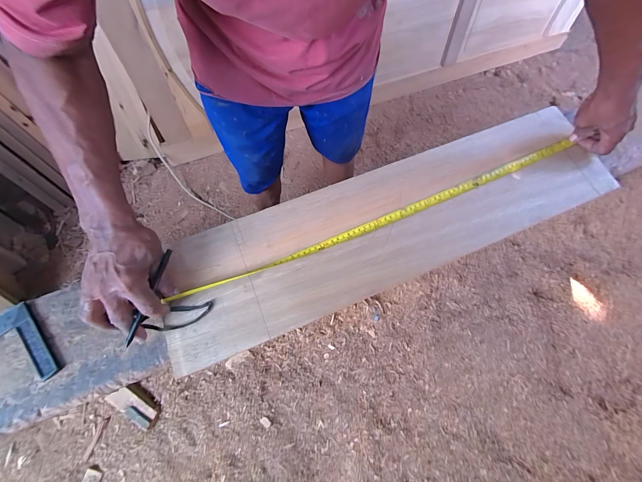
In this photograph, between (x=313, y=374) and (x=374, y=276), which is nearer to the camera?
(x=374, y=276)

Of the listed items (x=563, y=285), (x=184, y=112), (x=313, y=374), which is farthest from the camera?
(x=184, y=112)

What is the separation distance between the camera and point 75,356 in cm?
42.4

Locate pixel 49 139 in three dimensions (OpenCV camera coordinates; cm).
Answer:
(-31.1, -11.7, 31.3)

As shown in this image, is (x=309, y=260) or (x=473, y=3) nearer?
(x=309, y=260)

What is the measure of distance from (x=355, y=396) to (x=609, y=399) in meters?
0.48

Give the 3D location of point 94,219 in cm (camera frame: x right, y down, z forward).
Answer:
(-28.0, -2.7, 33.8)

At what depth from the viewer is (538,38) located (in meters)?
1.50

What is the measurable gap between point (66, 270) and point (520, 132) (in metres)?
1.46

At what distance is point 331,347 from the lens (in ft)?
1.86

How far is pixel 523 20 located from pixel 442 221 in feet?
5.26

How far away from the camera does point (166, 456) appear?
53.9cm

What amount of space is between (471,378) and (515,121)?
0.52m

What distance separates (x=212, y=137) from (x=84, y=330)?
0.94m

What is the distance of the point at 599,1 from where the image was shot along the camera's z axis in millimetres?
341

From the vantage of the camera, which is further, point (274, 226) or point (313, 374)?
point (313, 374)

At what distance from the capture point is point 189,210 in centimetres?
117.5

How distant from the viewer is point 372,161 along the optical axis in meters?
1.30

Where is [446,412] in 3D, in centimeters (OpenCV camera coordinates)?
(23.8, 32.6, 52.1)

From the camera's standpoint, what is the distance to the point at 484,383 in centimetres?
53.4

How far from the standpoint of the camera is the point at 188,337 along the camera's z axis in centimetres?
40.5

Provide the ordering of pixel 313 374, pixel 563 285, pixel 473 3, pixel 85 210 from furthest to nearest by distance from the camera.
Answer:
pixel 473 3 → pixel 563 285 → pixel 313 374 → pixel 85 210

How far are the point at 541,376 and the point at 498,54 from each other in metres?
1.66
